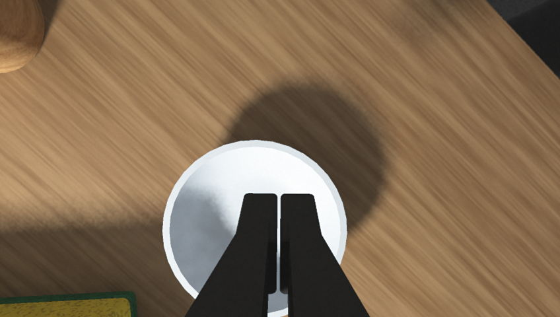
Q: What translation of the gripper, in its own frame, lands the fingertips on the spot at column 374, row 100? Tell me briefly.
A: Shift 1.9in right, 0.8in up and 3.0in forward.
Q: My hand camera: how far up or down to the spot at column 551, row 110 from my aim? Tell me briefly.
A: Nudge it 0.6in up.
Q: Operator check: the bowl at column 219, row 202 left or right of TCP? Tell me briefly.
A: Left for the bowl.
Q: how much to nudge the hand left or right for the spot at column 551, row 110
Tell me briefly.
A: About 5.5in right, I think.
